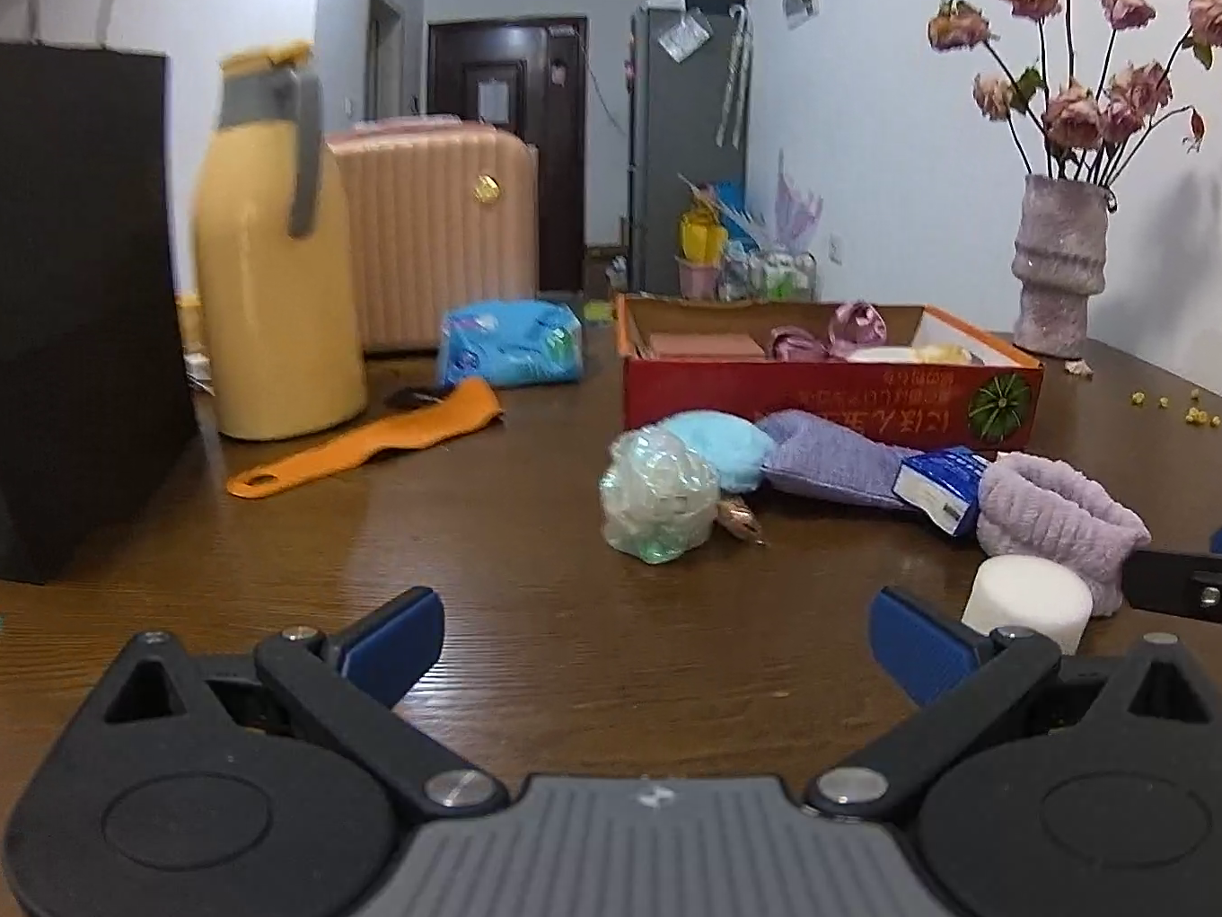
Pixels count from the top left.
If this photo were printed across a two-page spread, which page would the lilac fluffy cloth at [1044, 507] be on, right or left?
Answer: right
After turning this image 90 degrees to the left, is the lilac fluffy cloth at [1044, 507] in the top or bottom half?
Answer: top
